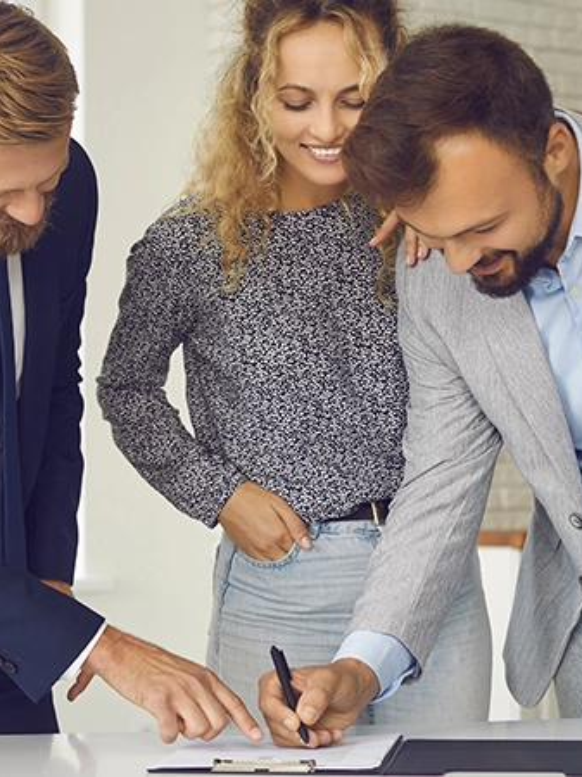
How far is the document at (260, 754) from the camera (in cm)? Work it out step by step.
Edge pixels: (165, 755), (392, 752)
Real span ~ 23.5 cm
Span in the image = sqrt((392 - 165)**2 + (755 - 752)**2) = 227 px
Focal length ~ 1620 px
Distance from the camera = focal length * real span / span in the image = 1620 * 23.5 / 227 = 167.7 cm
